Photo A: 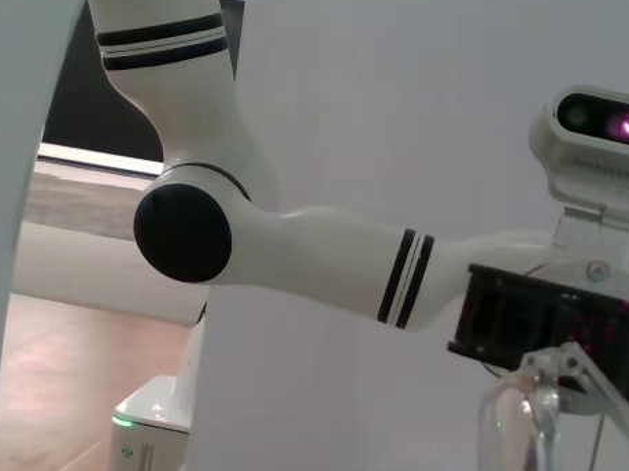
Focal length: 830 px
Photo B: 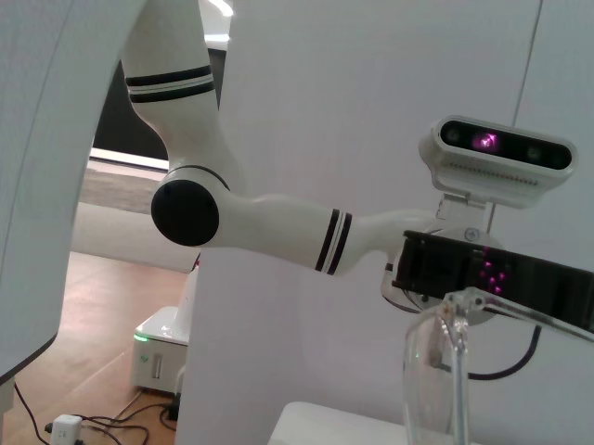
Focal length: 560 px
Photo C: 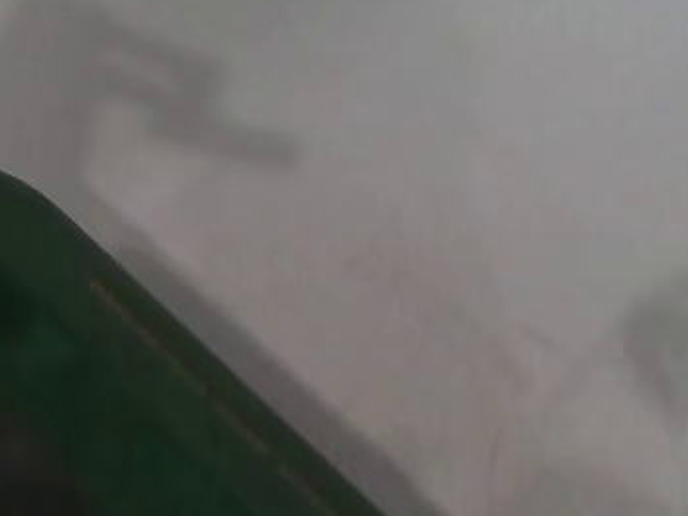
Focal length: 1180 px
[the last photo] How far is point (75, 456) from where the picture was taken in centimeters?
18.1
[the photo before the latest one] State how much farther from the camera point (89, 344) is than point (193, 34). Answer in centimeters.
218.6
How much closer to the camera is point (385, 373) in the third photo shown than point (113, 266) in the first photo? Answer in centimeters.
439.3
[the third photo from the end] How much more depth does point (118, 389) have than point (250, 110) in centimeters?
220.4
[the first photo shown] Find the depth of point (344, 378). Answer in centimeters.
87.8
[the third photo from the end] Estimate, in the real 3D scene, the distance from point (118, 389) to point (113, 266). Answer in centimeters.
166.7
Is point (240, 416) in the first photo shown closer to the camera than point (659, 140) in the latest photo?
no
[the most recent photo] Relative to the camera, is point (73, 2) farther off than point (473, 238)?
yes
